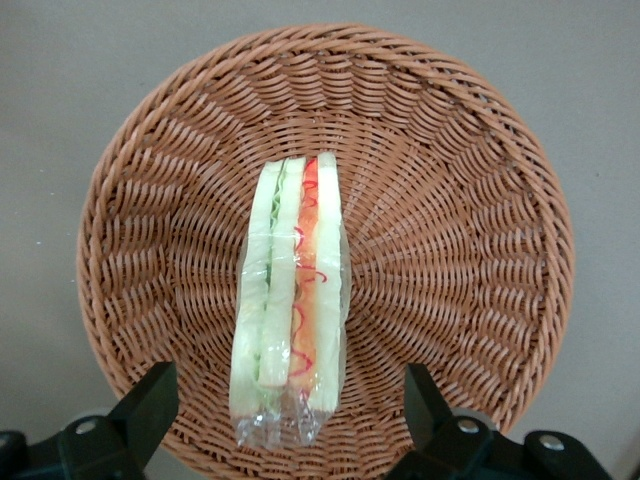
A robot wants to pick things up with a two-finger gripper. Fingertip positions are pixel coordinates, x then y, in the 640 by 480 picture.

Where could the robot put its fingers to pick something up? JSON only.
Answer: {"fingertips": [[216, 308], [365, 287]]}

